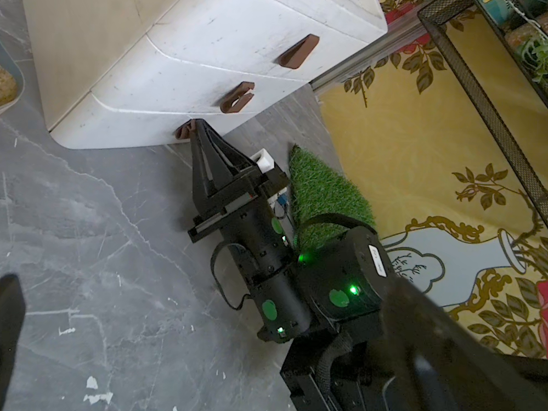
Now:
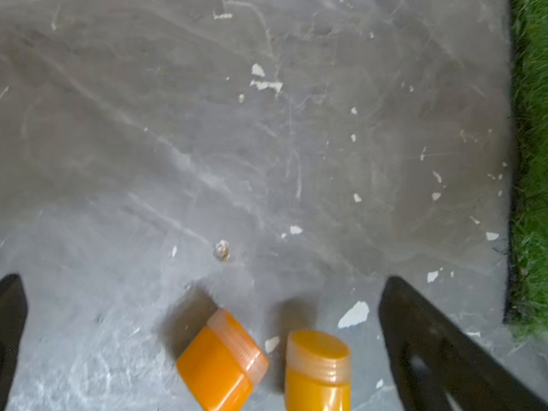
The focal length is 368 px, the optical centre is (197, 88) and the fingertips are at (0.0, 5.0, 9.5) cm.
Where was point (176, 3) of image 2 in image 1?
[27, 325]
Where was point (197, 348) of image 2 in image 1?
out of view
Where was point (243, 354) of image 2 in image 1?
out of view
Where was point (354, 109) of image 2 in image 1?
[175, 408]
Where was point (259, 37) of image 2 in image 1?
[96, 347]
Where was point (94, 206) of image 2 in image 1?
out of view
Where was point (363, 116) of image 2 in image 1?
out of view
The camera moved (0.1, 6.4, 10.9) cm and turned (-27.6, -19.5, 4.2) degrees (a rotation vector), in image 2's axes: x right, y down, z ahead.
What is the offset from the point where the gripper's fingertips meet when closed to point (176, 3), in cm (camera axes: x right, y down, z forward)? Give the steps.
Match in image 1: (27, 325)
Lens distortion: small, but non-square pixels can throw off triangulation
Estimated depth: about 22.0 cm
Right of the camera: about -1.3 cm
Down from the camera: about -4.8 cm
Offset = (right, down, depth) - fingertips = (-1.3, -4.8, 22.0) - (0.0, 5.0, 9.5) = (-1.3, -9.8, 12.5) cm
Between the fingers? no
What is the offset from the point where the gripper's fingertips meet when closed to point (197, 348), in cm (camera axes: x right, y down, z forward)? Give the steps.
Match in image 1: out of view, so can't triangulate
Estimated depth: about 17.6 cm
Right of the camera: about 0.0 cm
Down from the camera: about 11.6 cm
Offset = (right, down, depth) - fingertips = (0.0, 11.6, 17.6) - (0.0, 5.0, 9.5) = (0.0, 6.6, 8.1) cm
Between the fingers? no
